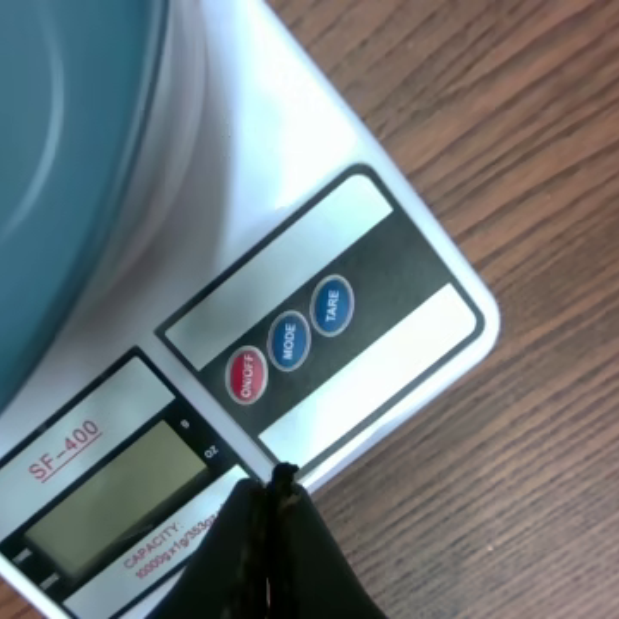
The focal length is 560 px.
Q1. In which direction, right or left, would the display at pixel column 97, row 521 travel across the frame if it were taken away from the middle?
A1. Left

Q2. With y measured downward from the top of the image, whose center has the higher y number, the display or the TARE button at pixel column 334, row 298?
A2. The display

Q3. If the TARE button at pixel column 334, row 298 and the display swapped places, which one would move leftward in the picture, the TARE button at pixel column 334, row 298 or the display?
A3. The TARE button

